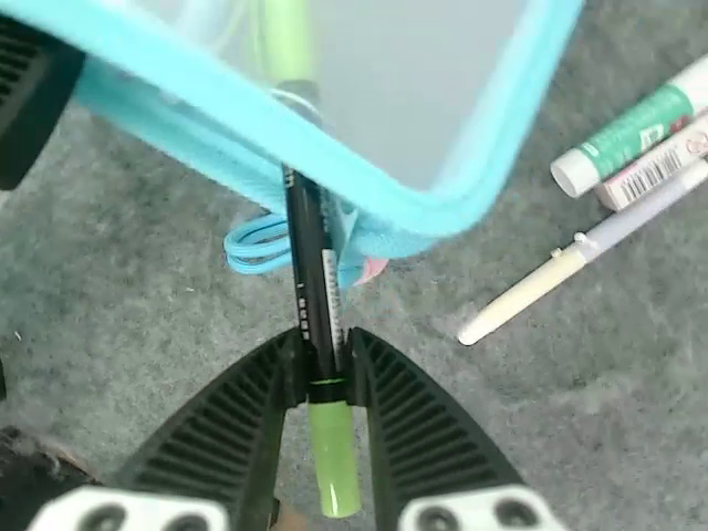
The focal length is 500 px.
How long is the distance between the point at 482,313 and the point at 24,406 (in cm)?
24.8

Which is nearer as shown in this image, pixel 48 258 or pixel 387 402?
pixel 387 402

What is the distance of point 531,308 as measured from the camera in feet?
0.853

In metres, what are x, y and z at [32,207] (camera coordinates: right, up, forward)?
(-0.161, 0.028, 0.243)

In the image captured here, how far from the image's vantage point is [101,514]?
73 mm

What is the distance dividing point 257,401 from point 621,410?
242 millimetres

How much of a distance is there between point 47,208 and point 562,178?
0.819 ft

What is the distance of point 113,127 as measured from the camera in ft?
0.771

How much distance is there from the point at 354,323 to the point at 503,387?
89 mm

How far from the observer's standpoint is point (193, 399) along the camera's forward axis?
9.9 cm

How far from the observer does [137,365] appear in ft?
0.860

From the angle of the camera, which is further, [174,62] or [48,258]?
[48,258]

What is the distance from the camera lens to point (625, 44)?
0.232 m

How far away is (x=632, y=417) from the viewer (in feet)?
0.903

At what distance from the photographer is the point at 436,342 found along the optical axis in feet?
0.863

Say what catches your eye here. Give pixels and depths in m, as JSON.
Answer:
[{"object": "white pen", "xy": [575, 260], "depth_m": 0.250}, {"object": "marker", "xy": [631, 132], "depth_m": 0.234}]

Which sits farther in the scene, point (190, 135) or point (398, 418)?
point (190, 135)

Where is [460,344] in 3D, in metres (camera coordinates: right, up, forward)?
(0.051, -0.042, 0.264)
